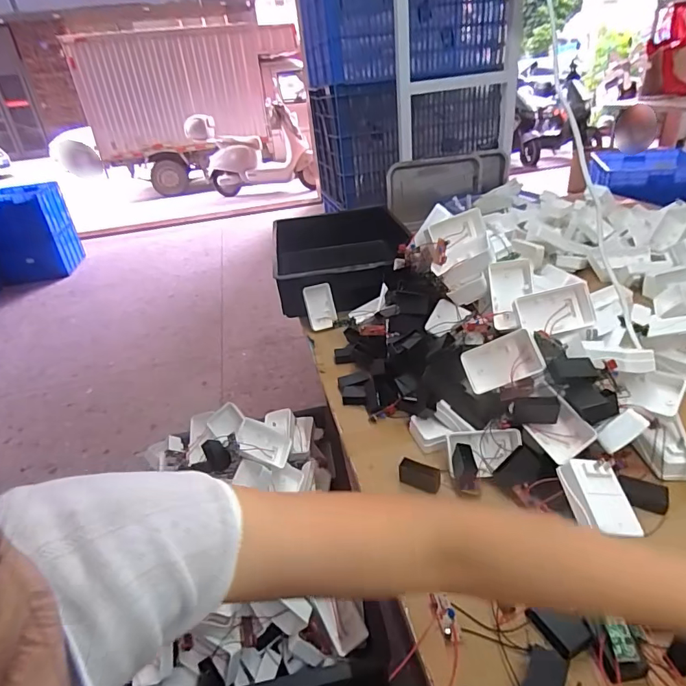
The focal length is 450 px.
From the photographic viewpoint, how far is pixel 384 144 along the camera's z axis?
158.3 cm

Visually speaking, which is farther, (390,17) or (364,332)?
(390,17)

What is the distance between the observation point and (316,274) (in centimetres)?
94.0

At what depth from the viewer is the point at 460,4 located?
1.45 meters

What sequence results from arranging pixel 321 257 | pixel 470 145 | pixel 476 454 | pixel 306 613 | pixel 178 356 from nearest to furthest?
pixel 476 454
pixel 306 613
pixel 321 257
pixel 470 145
pixel 178 356

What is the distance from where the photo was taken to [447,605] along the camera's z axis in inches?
17.08

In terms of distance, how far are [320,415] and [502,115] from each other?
115.6 centimetres

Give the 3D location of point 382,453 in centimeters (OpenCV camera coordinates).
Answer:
(5.4, 15.2, 62.5)

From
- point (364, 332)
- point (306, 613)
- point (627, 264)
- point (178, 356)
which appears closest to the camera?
point (306, 613)

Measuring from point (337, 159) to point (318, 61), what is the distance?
0.38 metres

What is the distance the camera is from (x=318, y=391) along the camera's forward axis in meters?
2.03

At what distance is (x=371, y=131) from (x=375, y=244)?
480mm

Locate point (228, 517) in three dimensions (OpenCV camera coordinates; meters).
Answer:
(-0.064, 0.097, 0.253)

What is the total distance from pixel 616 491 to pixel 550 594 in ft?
0.74

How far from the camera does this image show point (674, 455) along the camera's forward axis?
1.746 feet

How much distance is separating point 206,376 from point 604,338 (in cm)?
196.6

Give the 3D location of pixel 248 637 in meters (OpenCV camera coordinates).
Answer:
(-0.134, 0.415, 0.640)

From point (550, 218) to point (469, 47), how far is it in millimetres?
877

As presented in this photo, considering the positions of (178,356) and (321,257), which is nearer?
(321,257)

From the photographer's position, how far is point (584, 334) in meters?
0.63

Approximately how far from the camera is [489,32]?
1493 millimetres

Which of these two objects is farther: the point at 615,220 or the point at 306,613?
the point at 615,220

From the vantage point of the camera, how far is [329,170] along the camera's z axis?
1.76 metres
